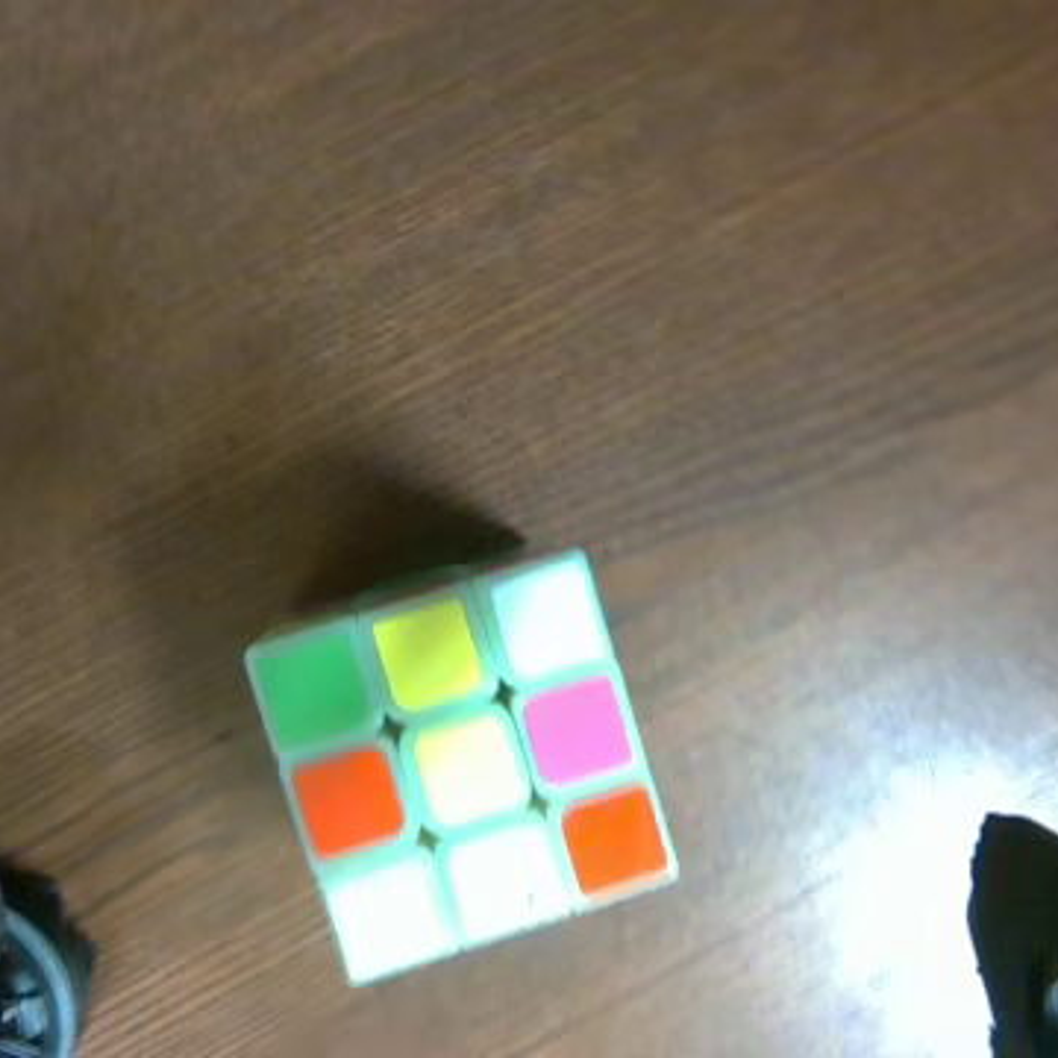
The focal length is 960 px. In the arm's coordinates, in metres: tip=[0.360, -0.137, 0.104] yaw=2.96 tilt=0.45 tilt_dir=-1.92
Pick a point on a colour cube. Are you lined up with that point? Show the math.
Colour cube: pixel (445, 703)
Where the gripper would land: (431, 753)
Error right in the image: about 0.002 m
Error up in the image: about 0.008 m
Image right, in the arm's axes = (cos(yaw), sin(yaw)) = (cos(2.96), sin(2.96)) = (-0.984, 0.181)
Image up, in the arm's axes = (-sin(yaw), cos(yaw)) = (-0.181, -0.984)
Move = error right * image right + error up * image up = 0.002 * (-0.984, 0.181) + 0.008 * (-0.181, -0.984) = (-0.003, -0.008) m
Target = tip + move = (0.360, -0.137) + (-0.003, -0.008) = (0.357, -0.145) m
Distance to move = sqrt((-0.003)^2 + (-0.008)^2) = 0.009 m
Lined up (within 0.02 m)? 0.009 < 0.02, so yes
